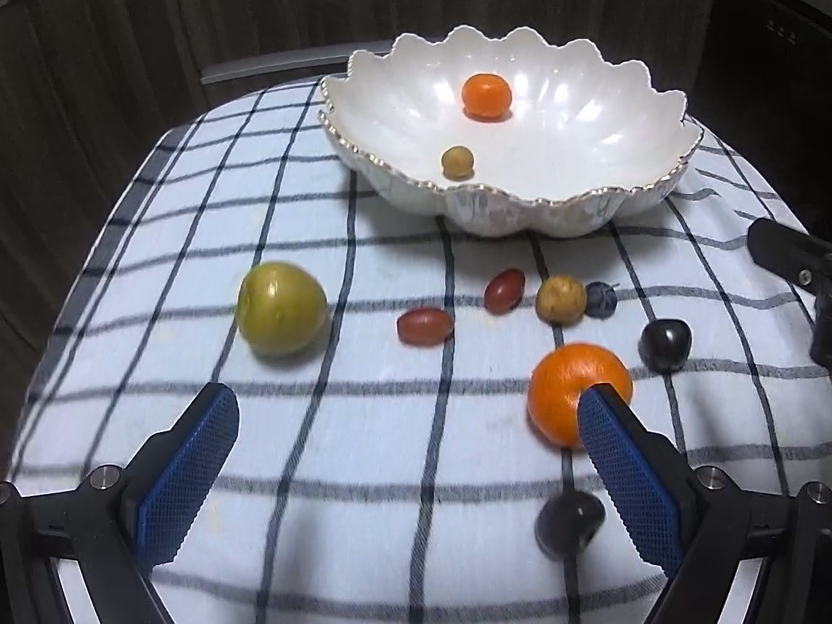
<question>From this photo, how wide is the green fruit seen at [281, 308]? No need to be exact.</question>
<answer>5 centimeters.</answer>
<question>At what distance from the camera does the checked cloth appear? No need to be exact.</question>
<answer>17 centimeters.</answer>
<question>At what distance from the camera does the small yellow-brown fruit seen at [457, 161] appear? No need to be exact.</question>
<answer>30 centimeters.</answer>
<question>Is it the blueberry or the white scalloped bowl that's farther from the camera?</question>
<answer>The white scalloped bowl.</answer>
